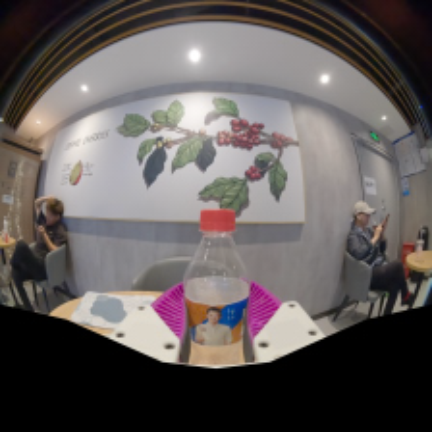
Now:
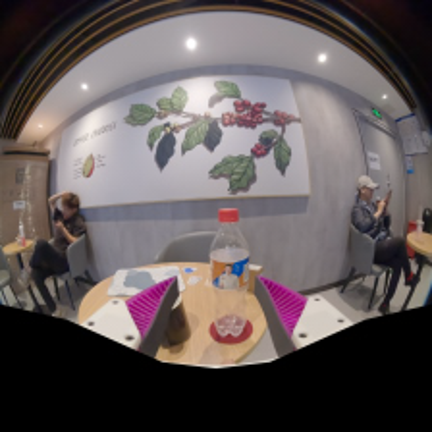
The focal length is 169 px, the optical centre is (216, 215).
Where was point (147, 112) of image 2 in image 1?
[141, 124]
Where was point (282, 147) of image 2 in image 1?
[278, 171]
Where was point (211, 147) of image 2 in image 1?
[203, 167]
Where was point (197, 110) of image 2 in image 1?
[192, 127]
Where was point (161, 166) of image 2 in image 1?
[148, 183]
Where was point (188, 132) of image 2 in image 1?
[180, 148]
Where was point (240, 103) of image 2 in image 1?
[237, 122]
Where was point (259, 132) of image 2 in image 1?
[255, 153]
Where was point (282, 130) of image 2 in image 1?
[279, 153]
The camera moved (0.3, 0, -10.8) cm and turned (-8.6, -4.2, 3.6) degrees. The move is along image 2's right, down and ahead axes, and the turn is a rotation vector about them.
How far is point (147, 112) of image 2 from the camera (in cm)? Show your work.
In image 1: (141, 124)
Lens distortion: too large to triangulate
Estimated depth ≈ 129.7 cm
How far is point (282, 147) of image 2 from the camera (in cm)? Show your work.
In image 1: (278, 171)
Lens distortion: too large to triangulate
Estimated depth ≈ 128.1 cm
